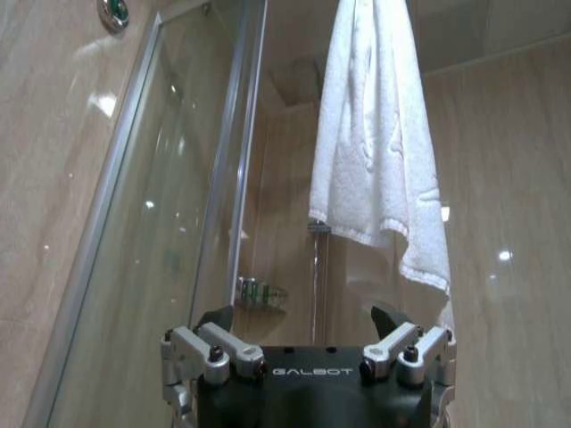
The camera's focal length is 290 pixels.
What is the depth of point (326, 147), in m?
0.706
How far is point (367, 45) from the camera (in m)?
0.720
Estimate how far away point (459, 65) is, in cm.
149.2
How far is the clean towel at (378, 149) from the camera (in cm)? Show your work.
Real size ≈ 25.4 cm
Edge pixels: (315, 158), (431, 142)
Size in the image = √((431 − 315)² + (158 − 142)²) = 117 px
Depth = focal length × real size ÷ size in the image = 290 × 25.4 ÷ 117 = 63.0 cm
